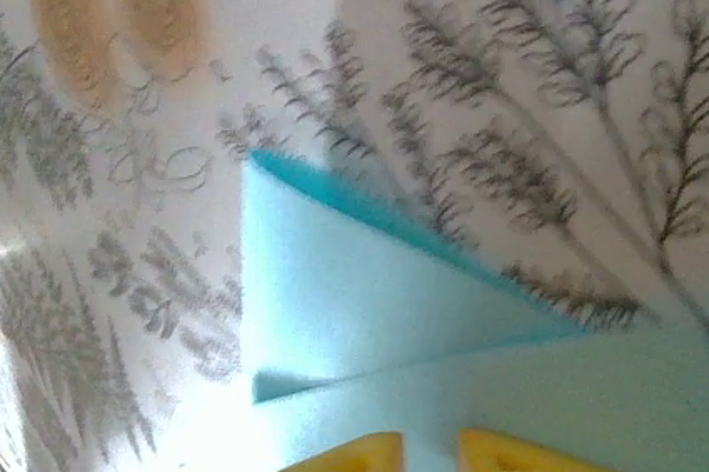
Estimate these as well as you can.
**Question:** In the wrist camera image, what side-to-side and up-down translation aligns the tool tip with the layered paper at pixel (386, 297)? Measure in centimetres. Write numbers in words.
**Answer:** One centimetre to the left; two centimetres up.

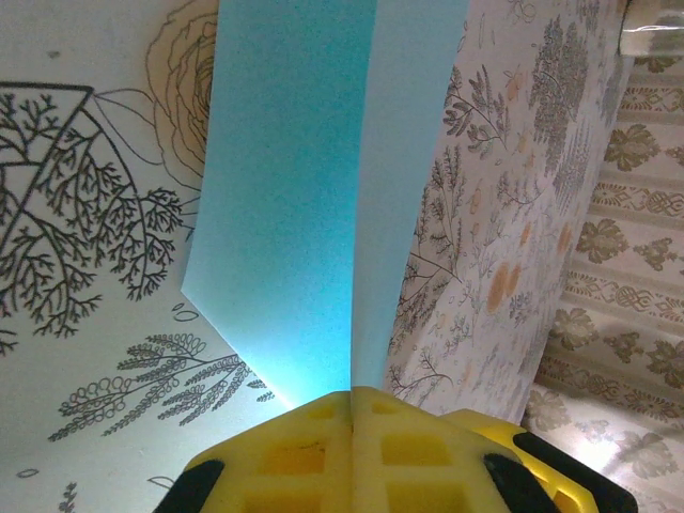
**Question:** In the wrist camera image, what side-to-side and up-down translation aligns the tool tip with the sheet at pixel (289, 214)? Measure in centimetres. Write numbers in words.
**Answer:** One centimetre to the left; four centimetres up.

